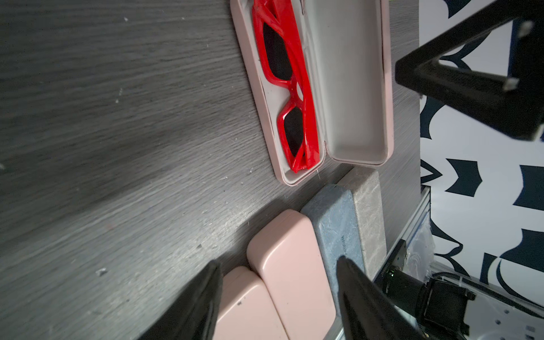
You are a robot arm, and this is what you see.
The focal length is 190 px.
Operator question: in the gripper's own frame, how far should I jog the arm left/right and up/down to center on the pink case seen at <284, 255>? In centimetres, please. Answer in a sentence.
In the end effector's frame, pointing the fingers straight at the pink case seen at <284, 255> calls for a shift of 0.7cm right and 5.8cm down.
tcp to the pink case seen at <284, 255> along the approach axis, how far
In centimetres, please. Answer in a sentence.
The approach-axis offset between the TCP and the pink case seen at <284, 255> is 5.5cm.
